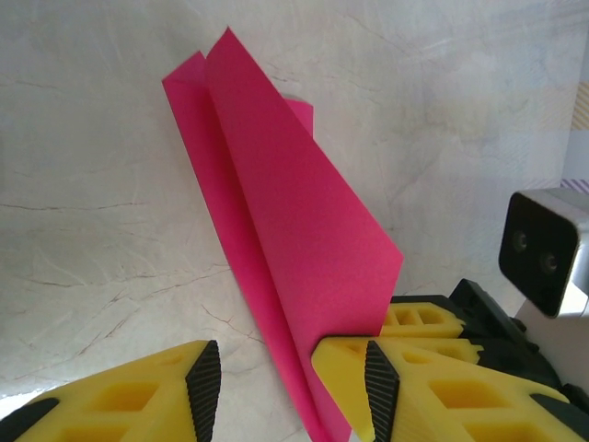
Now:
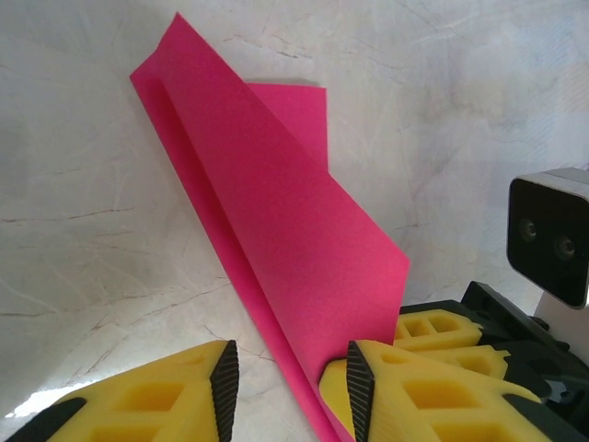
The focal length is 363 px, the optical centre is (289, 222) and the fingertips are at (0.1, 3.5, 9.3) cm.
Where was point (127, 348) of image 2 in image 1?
[138, 319]
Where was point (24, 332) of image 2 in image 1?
[58, 299]
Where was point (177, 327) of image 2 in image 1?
[179, 304]
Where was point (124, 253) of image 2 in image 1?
[139, 239]
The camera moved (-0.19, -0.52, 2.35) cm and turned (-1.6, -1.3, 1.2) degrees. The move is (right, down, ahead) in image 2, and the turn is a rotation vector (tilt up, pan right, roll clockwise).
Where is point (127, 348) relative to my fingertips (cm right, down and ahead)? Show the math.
In image 1: (138, 319)
Lens distortion: small
Corrected for the turn = (138, 319) rotated by (1.6, 1.3, -1.2) degrees = (151, 310)
Shift in y = 310 − 348 = -38 px
Pixels from centre = 310 − 222 = 88 px
Depth = (focal length × move down − pixels from centre × move ahead) ÷ shift = (363 × (-0.52) − 88 × 2.35) ÷ (-38) = (-188.76 − 206.8) ÷ (-38) = -395.56 ÷ (-38) = 10.4 cm
Right of the camera = (x − centre x) × depth ÷ focal length = (127 − 289) × 10.4 ÷ 363 = -4.6 cm
Down from the camera = (y − centre y) × depth ÷ focal length = (348 − 222) × 10.4 ÷ 363 = 3.6 cm
From the fingertips = (right, down, depth) − fingertips = (-4.6, 3.6, 10.4) − (0.1, 3.5, 9.3) = (-4.7, 0.1, 1.1) cm
Between the fingers? maybe
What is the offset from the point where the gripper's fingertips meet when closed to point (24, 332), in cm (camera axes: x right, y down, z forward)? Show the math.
In image 1: (58, 299)
Lens distortion: small
Corrected for the turn = (58, 299) rotated by (1.6, 1.3, -1.2) degrees = (72, 292)
Shift in x = 72 − 24 = 48 px
Pixels from centre = 72 − 289 = -217 px
Depth = (focal length × move right − pixels from centre × move ahead) ÷ shift = (363 × (-0.19) − (-217) × 2.35) ÷ 48 = (-68.97 − (-509.95)) ÷ 48 = 440.98 ÷ 48 = 9.2 cm
Right of the camera = (x − centre x) × depth ÷ focal length = (24 − 289) × 9.2 ÷ 363 = -6.7 cm
Down from the camera = (y − centre y) × depth ÷ focal length = (332 − 222) × 9.2 ÷ 363 = 2.8 cm
From the fingertips = (right, down, depth) − fingertips = (-6.7, 2.8, 9.2) − (0.1, 3.5, 9.3) = (-6.8, -0.7, -0.1) cm
Between the fingers? no
